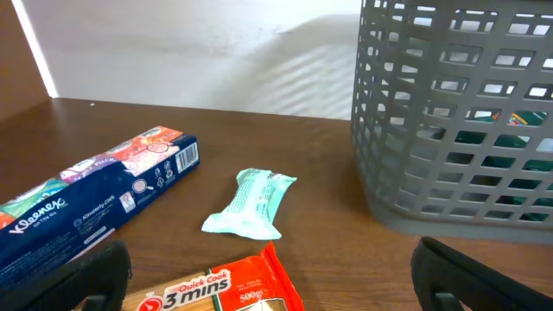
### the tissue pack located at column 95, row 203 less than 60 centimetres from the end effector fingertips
yes

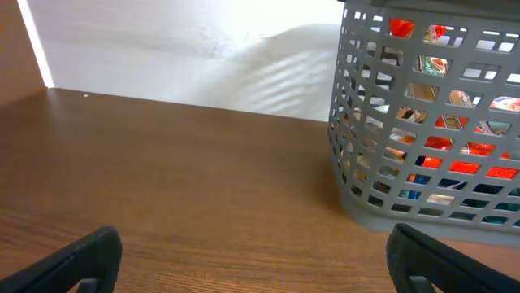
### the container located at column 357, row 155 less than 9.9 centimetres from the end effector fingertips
no

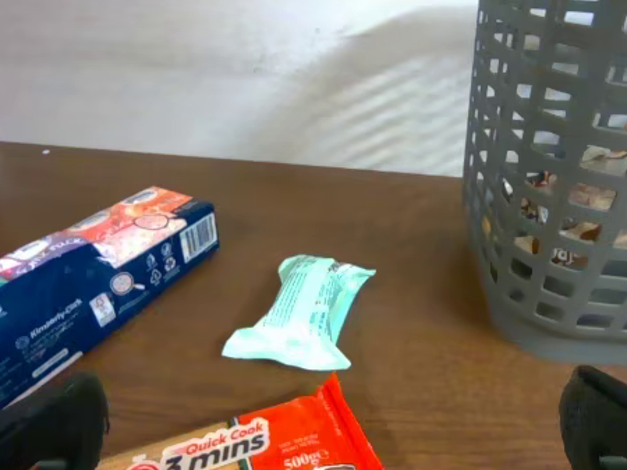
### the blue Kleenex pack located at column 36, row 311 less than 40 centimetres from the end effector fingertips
yes

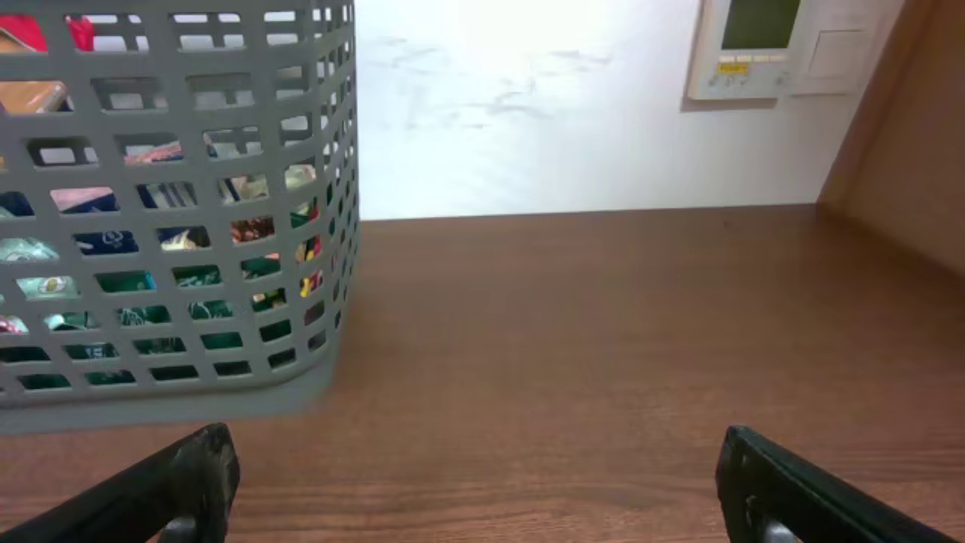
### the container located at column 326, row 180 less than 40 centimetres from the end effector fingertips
yes

